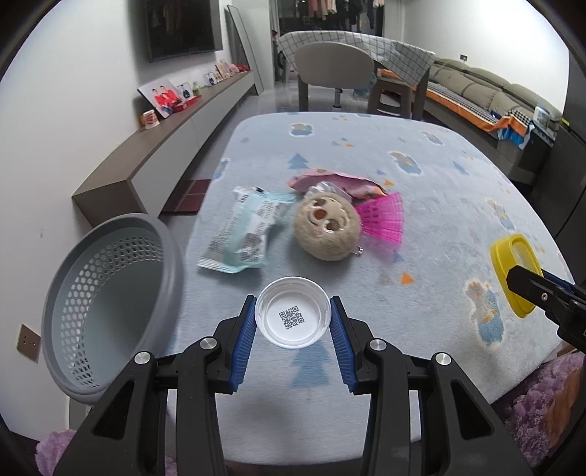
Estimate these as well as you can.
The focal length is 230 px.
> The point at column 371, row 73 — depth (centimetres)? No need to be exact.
75 centimetres
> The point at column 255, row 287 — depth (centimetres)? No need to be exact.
21 centimetres
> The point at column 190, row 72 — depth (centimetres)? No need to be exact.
122 centimetres
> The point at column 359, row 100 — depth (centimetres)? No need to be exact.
231 centimetres
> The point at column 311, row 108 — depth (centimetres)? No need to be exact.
199 centimetres
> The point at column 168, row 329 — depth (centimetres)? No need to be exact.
17 centimetres
